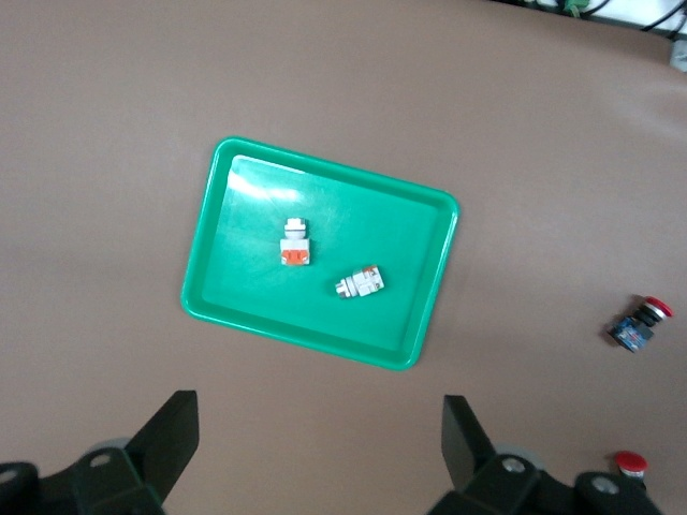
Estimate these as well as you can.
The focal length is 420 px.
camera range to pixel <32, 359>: 598 millimeters
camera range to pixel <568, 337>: 595 millimeters
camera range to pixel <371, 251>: 584 millimeters
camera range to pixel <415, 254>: 584 millimeters
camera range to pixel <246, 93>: 561 millimeters
